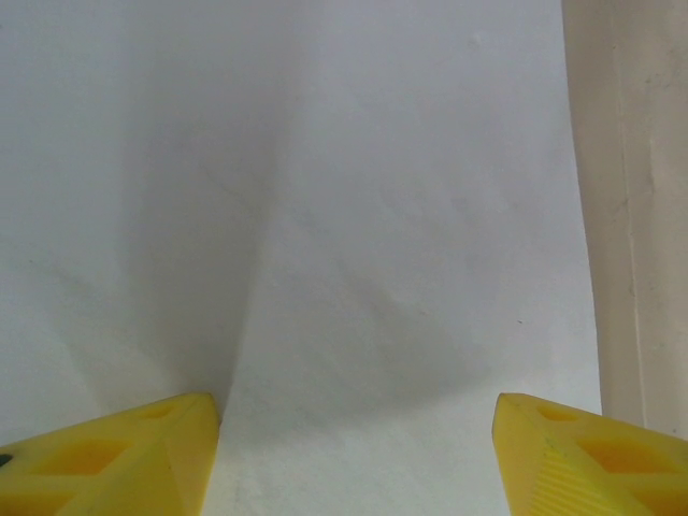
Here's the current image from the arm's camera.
1. Estimate depth: the white sheet located at x=355, y=194. [m] Return JSON.
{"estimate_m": 0.091}
2. Estimate how far the white sheet located at x=355, y=194 lies from the spot at x=595, y=109 in the physical scene. [m] Return JSON.
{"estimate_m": 0.064}
3. The spot at x=41, y=189 from the tan folder located at x=634, y=215, distance, in m? Return JSON.
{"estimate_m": 0.136}
4. depth of the spot at x=516, y=296
[m] Return JSON.
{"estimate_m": 0.105}
5. Say how far the spot at x=533, y=380 is from the spot at x=429, y=429. [m] Return JSON.
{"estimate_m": 0.031}
6. Which of these is closer to the viewer: the tan folder located at x=634, y=215 or the spot at x=41, y=189? Return JSON.
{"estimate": "spot at x=41, y=189"}
